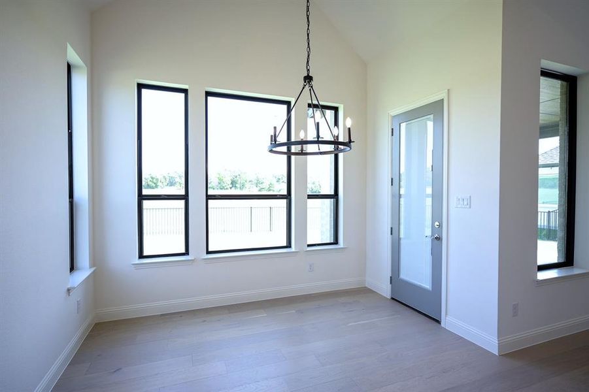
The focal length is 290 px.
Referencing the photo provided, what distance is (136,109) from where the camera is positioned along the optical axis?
3381mm

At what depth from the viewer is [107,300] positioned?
327 cm

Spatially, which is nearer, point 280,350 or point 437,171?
point 280,350

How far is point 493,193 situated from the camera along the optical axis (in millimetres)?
2666

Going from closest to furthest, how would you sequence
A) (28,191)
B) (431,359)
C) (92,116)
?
(28,191) → (431,359) → (92,116)

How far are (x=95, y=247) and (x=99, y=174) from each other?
31.6 inches

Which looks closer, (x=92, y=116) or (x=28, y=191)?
(x=28, y=191)

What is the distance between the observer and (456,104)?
9.94 feet

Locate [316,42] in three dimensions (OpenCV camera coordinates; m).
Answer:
(0.30, -2.14, 4.09)

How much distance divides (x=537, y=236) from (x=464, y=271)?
755 millimetres

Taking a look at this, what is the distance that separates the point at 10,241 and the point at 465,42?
13.1ft

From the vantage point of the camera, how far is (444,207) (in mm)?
3143

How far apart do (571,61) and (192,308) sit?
4.92m

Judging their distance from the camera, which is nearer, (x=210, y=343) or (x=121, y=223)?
(x=210, y=343)

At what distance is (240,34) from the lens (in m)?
3.68

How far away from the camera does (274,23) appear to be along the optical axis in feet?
12.6

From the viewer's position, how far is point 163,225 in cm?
354

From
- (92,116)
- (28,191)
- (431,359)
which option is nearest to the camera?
(28,191)

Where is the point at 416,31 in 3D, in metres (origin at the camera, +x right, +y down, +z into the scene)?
(1.44, -1.96, 3.48)

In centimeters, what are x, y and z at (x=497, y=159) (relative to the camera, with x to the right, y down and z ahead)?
(183, -33, 264)

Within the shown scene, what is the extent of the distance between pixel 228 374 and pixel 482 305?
7.77ft

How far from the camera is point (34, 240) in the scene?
1.96 m

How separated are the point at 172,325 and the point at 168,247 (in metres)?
0.91
